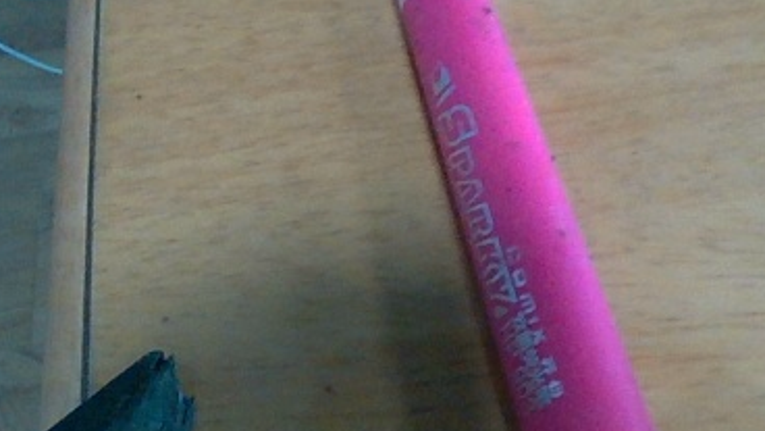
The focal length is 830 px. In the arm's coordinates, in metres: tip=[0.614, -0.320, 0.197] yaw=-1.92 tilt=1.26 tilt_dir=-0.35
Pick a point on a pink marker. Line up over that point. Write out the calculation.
Pink marker: at (526, 236)
Spot straight below the gripper: (513, 383)
Error right in the image ≈ 0.003 m
Error up in the image ≈ 0.018 m
Image right, in the arm's axes = (cos(yaw), sin(yaw)) = (cos(-1.92), sin(-1.92)) = (-0.342, -0.940)
Image up, in the arm's axes = (-sin(yaw), cos(yaw)) = (0.940, -0.342)
Move = error right × image right + error up × image up = 0.003 × (-0.342, -0.940) + 0.018 × (0.940, -0.342) = (0.016, -0.009) m
Target = tip + move = (0.614, -0.320) + (0.016, -0.009) = (0.630, -0.329) m
Distance to move = √(0.016² + (-0.009)²) = 0.018 m
Already lined up (within 0.02 m)? 0.018 < 0.02, so yes
